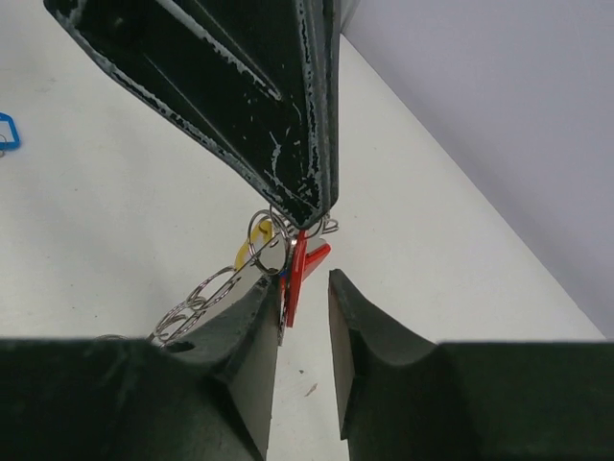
Check whether the spot at pixel <117, 87> lies at a greater depth than the spot at pixel <454, 84>.
[a] No
[b] Yes
[a]
please estimate depth for the spot at pixel <150, 16>
[a] 4 inches
[b] 7 inches
[a]
Please tell me the depth of the spot at pixel <384, 216> as seen from the camera.
[a] 19 inches
[b] 35 inches
[c] 66 inches
[a]
What distance is the spot at pixel <364, 141> from the camera at?
[a] 78 inches
[b] 23 inches
[c] 42 inches
[b]
